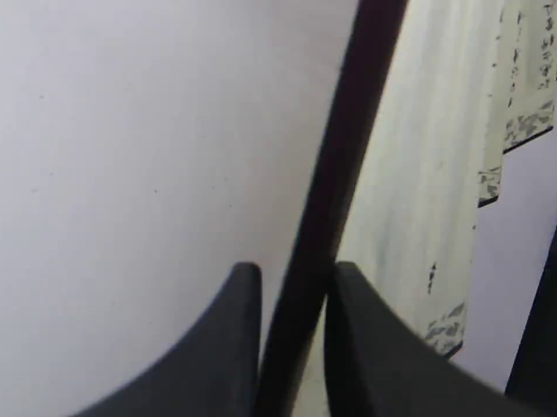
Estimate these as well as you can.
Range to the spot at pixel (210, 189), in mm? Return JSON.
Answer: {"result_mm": 217}
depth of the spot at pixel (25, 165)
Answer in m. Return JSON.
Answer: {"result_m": 0.166}
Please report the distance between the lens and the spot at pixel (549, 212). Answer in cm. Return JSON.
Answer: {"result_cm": 54.1}
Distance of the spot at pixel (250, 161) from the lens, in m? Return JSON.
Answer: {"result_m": 0.233}
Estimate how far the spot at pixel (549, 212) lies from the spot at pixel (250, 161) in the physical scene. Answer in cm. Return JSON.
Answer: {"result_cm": 42.4}
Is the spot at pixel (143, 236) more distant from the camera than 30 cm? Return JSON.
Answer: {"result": false}
